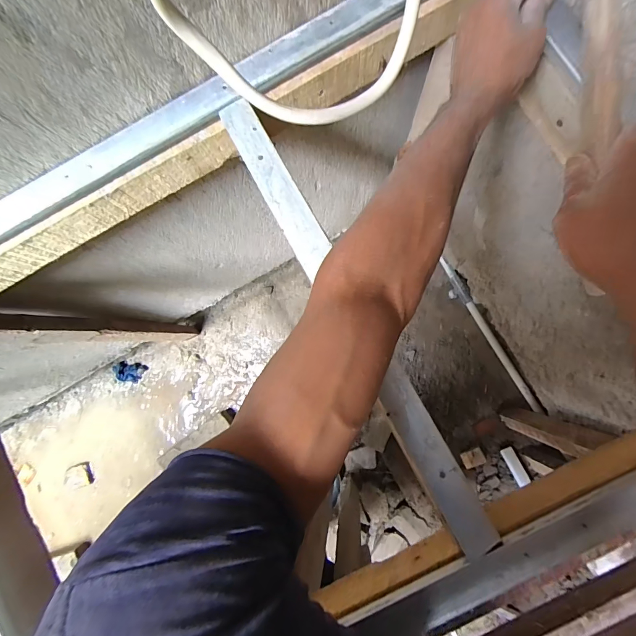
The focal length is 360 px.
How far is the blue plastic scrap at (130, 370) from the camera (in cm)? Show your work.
Opposite edges: (112, 366), (146, 371)
True size ≈ 12.9 cm
Size in pixels = √((146 - 112)² + (371 - 366)²) = 34 px
Distance = focal length × true size / size in pixels = 360 × 12.9 / 34 = 136.6 cm
